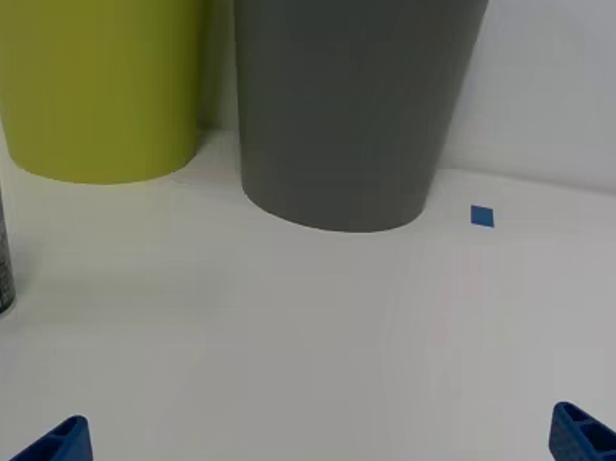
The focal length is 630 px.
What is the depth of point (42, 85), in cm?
45.3
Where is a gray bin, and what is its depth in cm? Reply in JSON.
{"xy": [355, 45], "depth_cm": 39.5}
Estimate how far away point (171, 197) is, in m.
0.493
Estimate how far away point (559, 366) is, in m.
0.360
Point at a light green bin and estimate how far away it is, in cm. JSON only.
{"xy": [93, 10], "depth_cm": 42.4}
